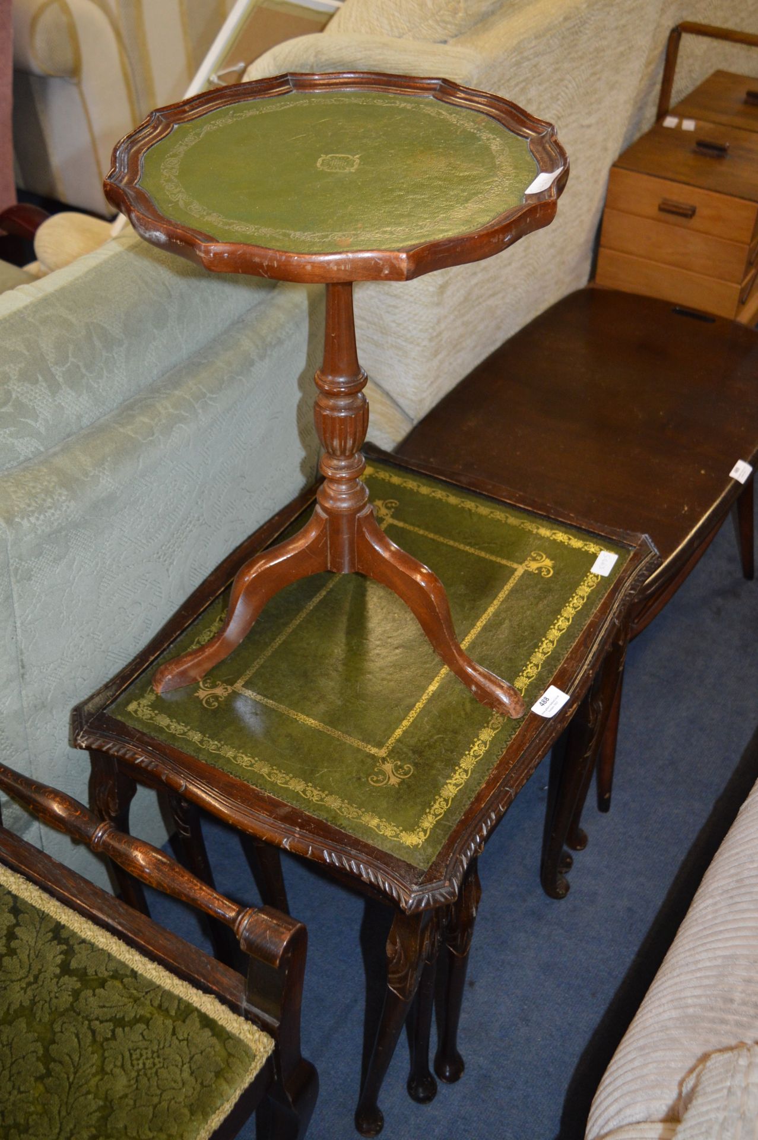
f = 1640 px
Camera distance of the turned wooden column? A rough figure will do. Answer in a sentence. The z-distance from the camera to the turned wooden column is 1.5 metres.
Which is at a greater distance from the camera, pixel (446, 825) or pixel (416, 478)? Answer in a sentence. In this photo, of pixel (446, 825) and pixel (416, 478), the more distant one is pixel (416, 478).
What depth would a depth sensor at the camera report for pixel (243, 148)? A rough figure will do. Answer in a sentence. Pixel (243, 148) has a depth from the camera of 1.5 metres.
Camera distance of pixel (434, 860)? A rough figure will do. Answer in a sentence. The camera is separated from pixel (434, 860) by 1.4 metres.
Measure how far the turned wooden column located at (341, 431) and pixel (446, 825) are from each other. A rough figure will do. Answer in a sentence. The turned wooden column located at (341, 431) and pixel (446, 825) are 0.4 metres apart.
